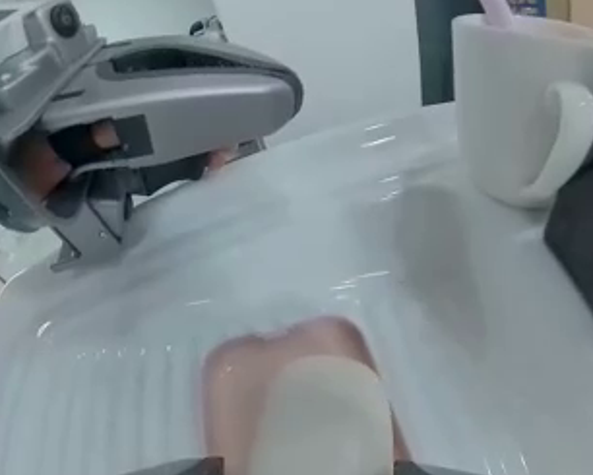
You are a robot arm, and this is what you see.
**Question:** Estimate the camera's range to the point at column 227, row 63. Use mm. Roughly is fine.
**Answer:** Approximately 135 mm.

**Question:** Which of the two, the point at column 134, row 76 or the point at column 398, row 220, is further from the camera?
**Answer:** The point at column 398, row 220.

**Question:** How far away from the viewer does the point at column 181, row 126 sit? Use mm. Roughly is fine.
**Answer:** Approximately 119 mm.

**Question:** Find the distance between the point at column 227, row 63 and the point at column 450, row 446. Use mm. Roughly is fine.
**Answer:** Approximately 188 mm.

**Question:** What distance is the point at column 450, row 446 from the camera at? Use mm. Roughly is fine.
**Answer:** Approximately 81 mm.

**Question:** What's the z-distance of the point at column 256, row 132 from the camera? Use mm. Roughly is fine.
**Answer:** Approximately 133 mm.

**Question:** camera to the point at column 345, row 289 distance pls
Use mm. Roughly is fine.
**Answer:** Approximately 140 mm.

